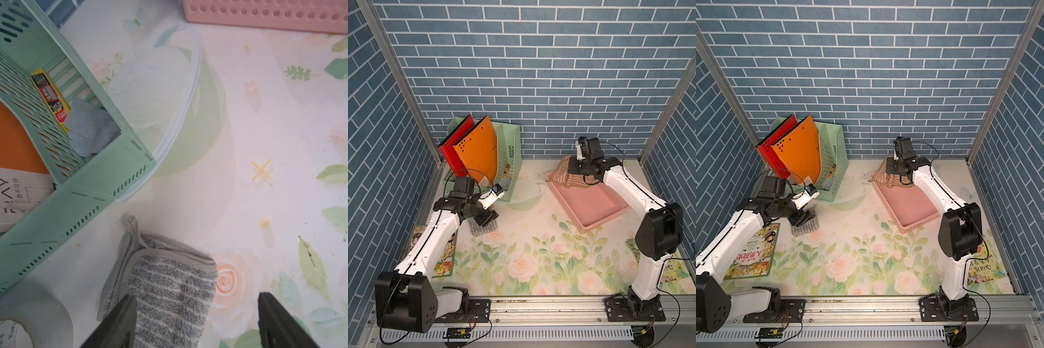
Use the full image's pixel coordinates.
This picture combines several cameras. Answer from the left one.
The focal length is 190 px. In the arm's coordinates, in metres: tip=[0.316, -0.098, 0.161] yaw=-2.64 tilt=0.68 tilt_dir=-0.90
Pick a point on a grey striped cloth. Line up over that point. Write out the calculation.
Grey striped cloth: at (172, 280)
Going straight down, the gripper lands at: (216, 250)
Error right in the image ≈ -0.053 m
Error up in the image ≈ -0.032 m
Image right, in the arm's axes = (cos(yaw), sin(yaw)) = (cos(-2.64), sin(-2.64)) = (-0.877, -0.481)
Image up, in the arm's axes = (-sin(yaw), cos(yaw)) = (0.481, -0.877)
Move = error right · image right + error up · image up = -0.053 · (-0.877, -0.481) + (-0.032) · (0.481, -0.877) = (0.031, 0.054) m
Goal = tip + move = (0.316, -0.098) + (0.031, 0.054) = (0.347, -0.044) m
Length of the move = √(0.031² + 0.054²) = 0.062 m
Already lined up (within 0.02 m)? 0.062 ≥ 0.02, so no
